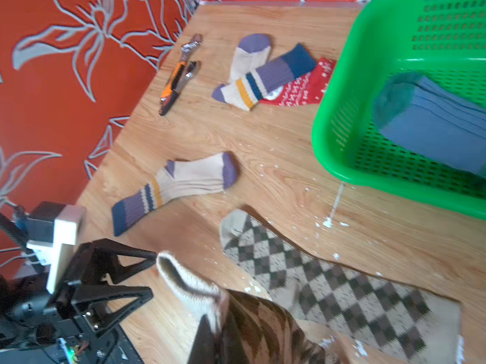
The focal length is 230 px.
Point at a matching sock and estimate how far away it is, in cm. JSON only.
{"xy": [441, 126], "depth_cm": 29.7}
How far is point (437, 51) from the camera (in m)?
0.332
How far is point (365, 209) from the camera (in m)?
0.325
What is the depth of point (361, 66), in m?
0.323
